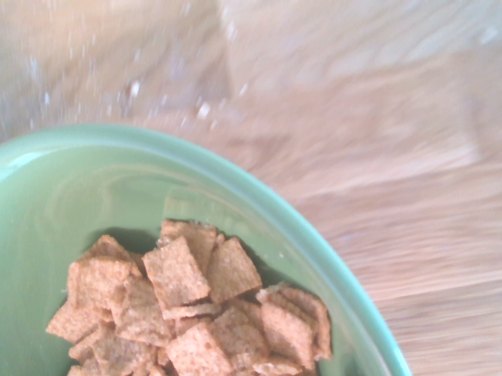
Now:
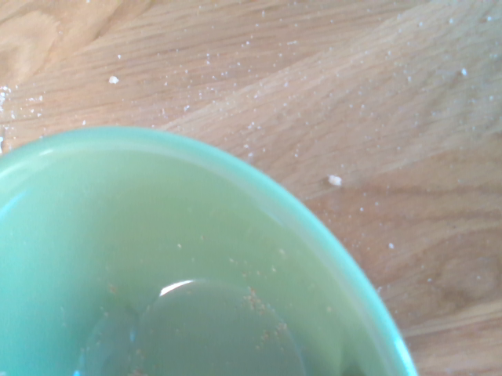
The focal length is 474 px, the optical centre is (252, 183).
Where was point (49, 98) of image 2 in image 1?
out of view
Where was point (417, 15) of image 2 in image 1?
out of view
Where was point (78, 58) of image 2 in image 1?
out of view
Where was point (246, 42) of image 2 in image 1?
out of view
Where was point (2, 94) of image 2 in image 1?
out of view
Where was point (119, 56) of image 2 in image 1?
out of view
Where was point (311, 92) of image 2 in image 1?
out of view
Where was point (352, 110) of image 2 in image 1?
out of view
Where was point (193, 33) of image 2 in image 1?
out of view
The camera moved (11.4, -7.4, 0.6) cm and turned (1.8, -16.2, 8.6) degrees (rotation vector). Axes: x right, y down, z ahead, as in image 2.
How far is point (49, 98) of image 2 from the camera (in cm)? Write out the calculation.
Match in image 1: out of view, so can't triangulate
Estimated depth ~ 22.1 cm
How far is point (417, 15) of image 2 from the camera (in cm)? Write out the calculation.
Match in image 1: out of view, so can't triangulate
Estimated depth ~ 16.4 cm
